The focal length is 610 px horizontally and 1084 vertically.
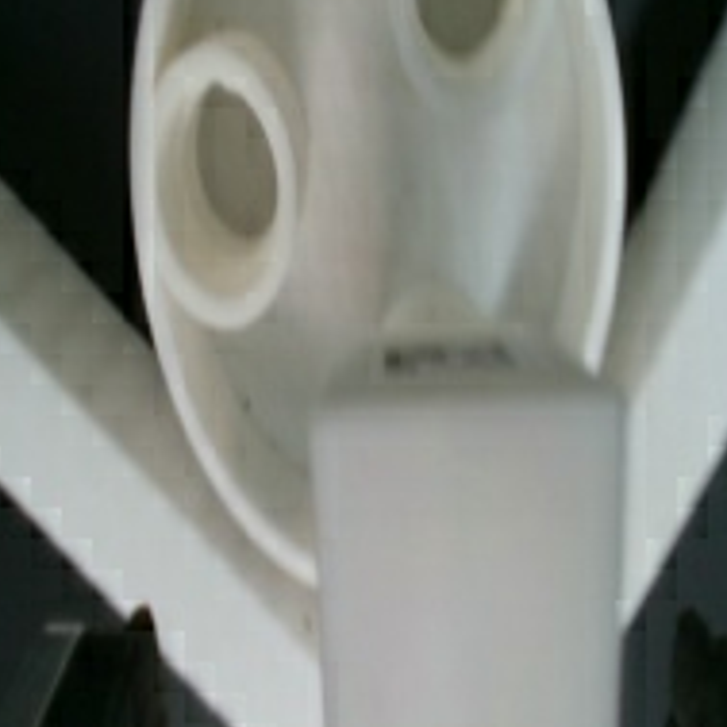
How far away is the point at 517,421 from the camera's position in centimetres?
7.0

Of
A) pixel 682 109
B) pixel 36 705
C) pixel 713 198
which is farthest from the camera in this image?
pixel 682 109

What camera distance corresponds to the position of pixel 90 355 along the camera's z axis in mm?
146

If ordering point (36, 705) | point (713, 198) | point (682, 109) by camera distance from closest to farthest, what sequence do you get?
point (36, 705) → point (713, 198) → point (682, 109)

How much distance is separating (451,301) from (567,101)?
0.039 m

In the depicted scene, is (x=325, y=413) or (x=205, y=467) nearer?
(x=325, y=413)

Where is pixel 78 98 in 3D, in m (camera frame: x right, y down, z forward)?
(-0.070, -0.037, 0.151)

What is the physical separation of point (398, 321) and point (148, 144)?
0.208ft

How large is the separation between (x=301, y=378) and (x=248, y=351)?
0.015 m

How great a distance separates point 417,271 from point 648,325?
5.5 centimetres

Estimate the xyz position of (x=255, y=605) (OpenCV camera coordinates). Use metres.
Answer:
(-0.025, 0.032, 0.145)

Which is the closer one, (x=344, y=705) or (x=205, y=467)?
(x=344, y=705)

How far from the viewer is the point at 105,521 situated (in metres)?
0.142

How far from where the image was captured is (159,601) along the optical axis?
14.5cm

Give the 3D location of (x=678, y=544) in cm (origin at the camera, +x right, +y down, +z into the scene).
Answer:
(9.1, 2.9, 17.5)

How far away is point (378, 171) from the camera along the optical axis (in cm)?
15.2

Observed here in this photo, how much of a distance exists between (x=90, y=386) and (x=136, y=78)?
42mm

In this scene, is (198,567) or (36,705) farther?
(198,567)

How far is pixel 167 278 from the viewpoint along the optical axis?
13.7cm

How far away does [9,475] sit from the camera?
14.0 cm

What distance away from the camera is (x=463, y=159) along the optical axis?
0.151 m

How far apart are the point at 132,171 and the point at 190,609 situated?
0.058m

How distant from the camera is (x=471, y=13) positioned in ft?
0.476
